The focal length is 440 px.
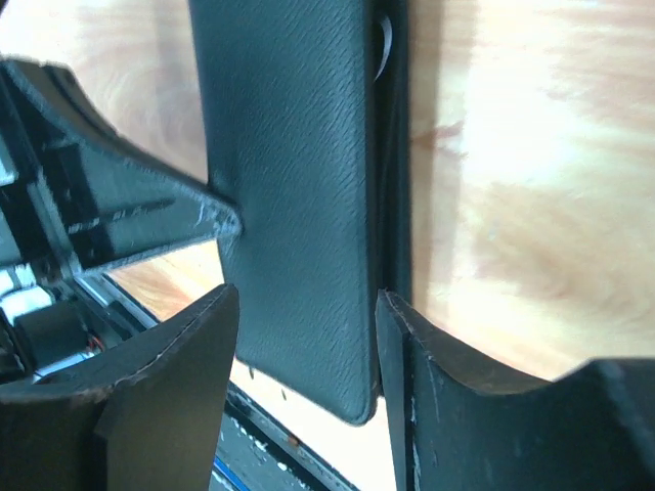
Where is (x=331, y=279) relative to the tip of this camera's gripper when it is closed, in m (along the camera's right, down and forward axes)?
(0.009, -0.002, 0.043)

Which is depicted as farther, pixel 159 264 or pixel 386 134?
pixel 159 264

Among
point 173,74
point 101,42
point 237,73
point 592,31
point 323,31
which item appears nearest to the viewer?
point 592,31

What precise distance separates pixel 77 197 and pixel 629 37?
221 millimetres

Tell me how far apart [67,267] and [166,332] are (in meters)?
0.135

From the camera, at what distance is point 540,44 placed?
0.133 metres

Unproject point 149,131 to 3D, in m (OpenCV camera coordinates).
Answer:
(-0.122, -0.078, 0.298)

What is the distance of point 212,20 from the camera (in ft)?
0.647

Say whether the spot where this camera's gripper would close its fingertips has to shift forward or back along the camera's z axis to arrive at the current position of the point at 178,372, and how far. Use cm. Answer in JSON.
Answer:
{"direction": "back", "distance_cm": 6.0}

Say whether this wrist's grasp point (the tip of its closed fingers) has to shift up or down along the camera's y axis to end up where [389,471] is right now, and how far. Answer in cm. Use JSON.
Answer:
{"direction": "down", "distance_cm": 10.2}

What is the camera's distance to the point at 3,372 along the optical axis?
39.0cm

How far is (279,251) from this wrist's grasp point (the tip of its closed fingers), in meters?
0.063

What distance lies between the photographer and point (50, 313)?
0.450 meters

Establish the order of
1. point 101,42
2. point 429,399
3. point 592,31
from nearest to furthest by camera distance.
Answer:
1. point 429,399
2. point 592,31
3. point 101,42

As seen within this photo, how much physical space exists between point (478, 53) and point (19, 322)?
1.574 ft

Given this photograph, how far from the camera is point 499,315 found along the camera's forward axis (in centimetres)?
16.6

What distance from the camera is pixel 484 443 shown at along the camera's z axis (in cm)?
5.2

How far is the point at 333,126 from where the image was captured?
0.555 ft

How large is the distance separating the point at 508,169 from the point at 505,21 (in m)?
0.046

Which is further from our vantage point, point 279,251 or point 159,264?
point 159,264

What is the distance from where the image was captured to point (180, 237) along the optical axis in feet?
0.722

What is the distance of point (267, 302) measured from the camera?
0.225 metres

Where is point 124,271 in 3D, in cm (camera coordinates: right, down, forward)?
(-18.4, 2.4, 39.4)

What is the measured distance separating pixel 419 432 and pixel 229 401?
29.1 centimetres

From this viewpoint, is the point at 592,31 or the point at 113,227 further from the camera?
the point at 113,227

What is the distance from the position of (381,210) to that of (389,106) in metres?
0.040

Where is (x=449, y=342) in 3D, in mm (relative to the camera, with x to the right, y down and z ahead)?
(26, 21, 95)
